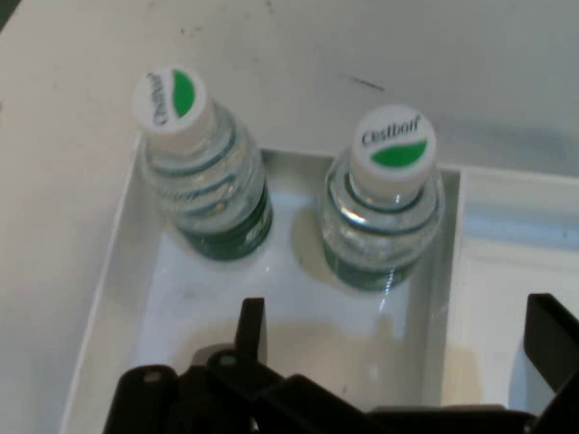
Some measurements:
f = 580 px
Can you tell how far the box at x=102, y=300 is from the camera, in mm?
roughly 334 mm
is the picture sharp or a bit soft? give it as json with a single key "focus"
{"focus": "a bit soft"}
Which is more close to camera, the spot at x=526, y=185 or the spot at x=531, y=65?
the spot at x=526, y=185
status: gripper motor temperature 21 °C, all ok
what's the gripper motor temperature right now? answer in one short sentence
the gripper motor is at 21 °C.
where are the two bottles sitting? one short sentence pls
the two bottles are in a white tray.
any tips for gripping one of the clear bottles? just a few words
grip gently, don't squash it
